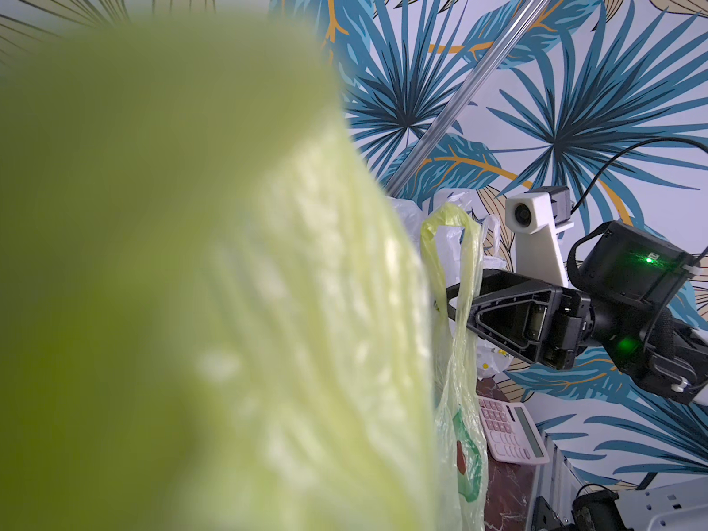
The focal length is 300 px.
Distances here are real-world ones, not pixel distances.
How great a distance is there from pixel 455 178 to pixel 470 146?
0.280 ft

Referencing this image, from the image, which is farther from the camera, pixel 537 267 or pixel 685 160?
pixel 685 160

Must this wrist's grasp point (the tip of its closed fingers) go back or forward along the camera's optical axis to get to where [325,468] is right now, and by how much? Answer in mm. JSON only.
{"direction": "back", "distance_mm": 29}

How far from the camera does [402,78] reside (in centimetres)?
64.4

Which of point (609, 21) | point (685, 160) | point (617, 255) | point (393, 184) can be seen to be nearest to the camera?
point (617, 255)

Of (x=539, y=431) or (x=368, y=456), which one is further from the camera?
(x=539, y=431)

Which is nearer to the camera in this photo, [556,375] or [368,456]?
[368,456]

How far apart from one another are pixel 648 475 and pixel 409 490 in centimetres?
91.9

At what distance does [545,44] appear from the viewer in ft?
2.239

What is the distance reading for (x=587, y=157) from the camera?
0.648 m

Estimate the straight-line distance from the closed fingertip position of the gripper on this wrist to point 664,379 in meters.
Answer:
0.338

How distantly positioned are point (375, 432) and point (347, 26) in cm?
57.9

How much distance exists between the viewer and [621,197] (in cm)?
61.6

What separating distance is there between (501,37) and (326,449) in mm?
935

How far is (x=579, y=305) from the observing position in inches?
9.39

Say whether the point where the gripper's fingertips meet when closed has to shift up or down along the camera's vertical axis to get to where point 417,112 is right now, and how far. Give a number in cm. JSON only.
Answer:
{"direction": "up", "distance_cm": 41.9}

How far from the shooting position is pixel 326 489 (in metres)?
0.064

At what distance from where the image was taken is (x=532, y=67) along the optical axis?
27.64 inches

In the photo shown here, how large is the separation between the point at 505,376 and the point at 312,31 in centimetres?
84.3

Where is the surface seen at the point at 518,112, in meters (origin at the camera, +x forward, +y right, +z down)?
(0.725, 0.409, -0.356)

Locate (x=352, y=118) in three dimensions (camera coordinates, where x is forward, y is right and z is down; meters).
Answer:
(0.644, -0.004, -0.298)

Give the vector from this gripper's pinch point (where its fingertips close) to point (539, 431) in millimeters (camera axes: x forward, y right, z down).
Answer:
(643, 467, 343)

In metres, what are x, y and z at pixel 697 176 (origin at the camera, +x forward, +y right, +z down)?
(0.547, 0.657, -0.159)

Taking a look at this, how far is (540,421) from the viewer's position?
0.748 metres

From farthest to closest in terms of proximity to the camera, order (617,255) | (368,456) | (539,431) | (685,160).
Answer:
(539,431) > (685,160) > (617,255) > (368,456)

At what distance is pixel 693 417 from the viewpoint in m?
0.580

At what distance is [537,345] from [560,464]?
66.9cm
